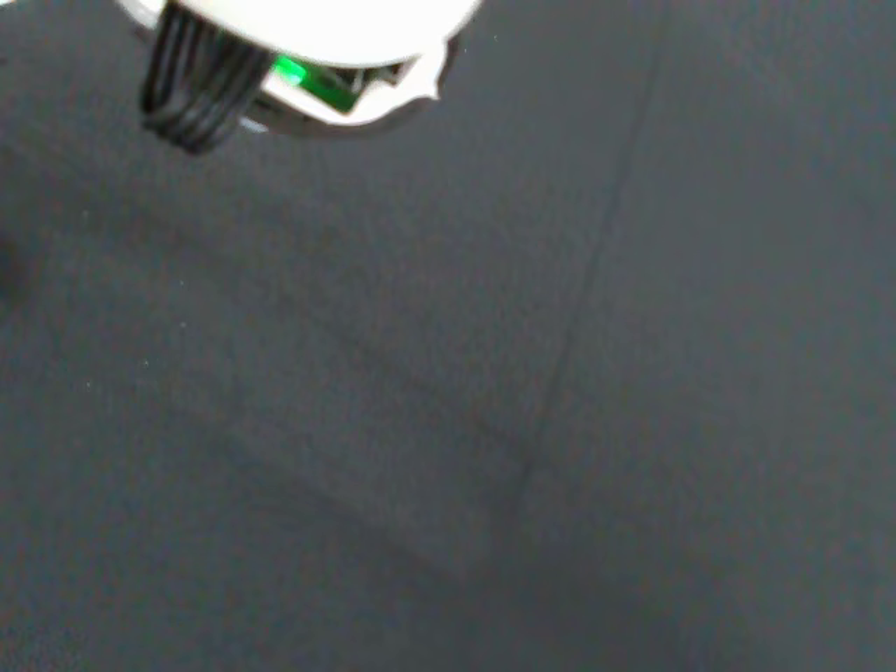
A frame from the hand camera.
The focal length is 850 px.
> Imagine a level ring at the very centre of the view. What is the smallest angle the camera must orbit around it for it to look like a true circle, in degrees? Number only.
38
